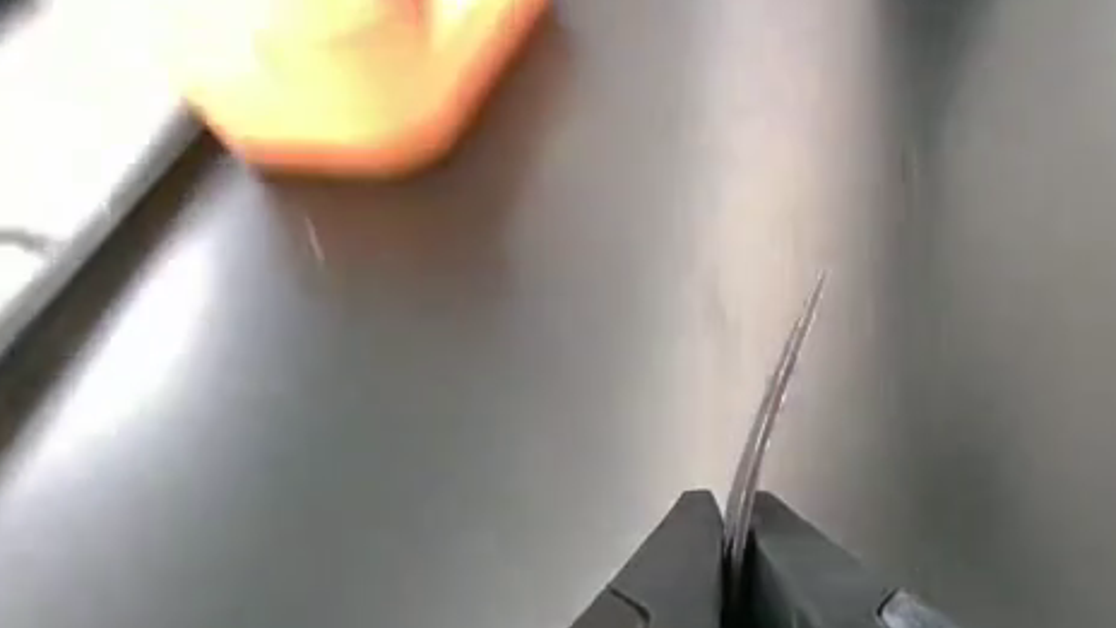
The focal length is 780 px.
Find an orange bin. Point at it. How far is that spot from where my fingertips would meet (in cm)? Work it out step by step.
Where the fingertips would meet: pixel (729, 529), depth ~ 11.0 cm
Orange bin: pixel (347, 46), depth ~ 30.1 cm
Forward = object depth - fingertip depth = 30.1 - 11.0 = 19.1 cm
Right of the fingertips ~ -13.1 cm
Down from the fingertips ~ -15.4 cm
Straight-line distance = sqrt(forward**2 + right**2 + down**2) = sqrt(19.1**2 + (-13.1)**2 + (-15.4)**2) = 27.8 cm
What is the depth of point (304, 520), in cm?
24.5
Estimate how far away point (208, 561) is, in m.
0.24
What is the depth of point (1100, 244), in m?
0.26
